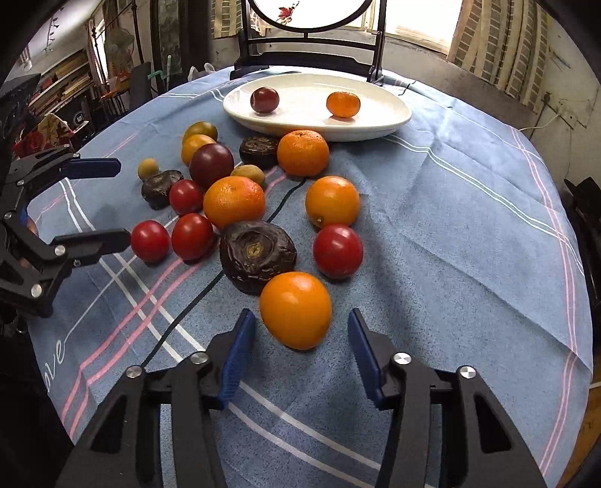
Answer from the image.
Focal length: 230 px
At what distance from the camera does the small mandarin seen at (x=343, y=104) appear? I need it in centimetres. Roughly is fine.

24 centimetres

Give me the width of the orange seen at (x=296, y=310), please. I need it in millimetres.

38 millimetres

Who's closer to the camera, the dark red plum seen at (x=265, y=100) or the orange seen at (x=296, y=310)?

The orange

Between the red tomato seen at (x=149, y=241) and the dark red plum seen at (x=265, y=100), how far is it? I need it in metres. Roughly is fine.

0.23 metres

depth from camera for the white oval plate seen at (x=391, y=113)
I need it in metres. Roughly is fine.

0.27 metres

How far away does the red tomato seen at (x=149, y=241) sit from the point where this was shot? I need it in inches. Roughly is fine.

5 inches

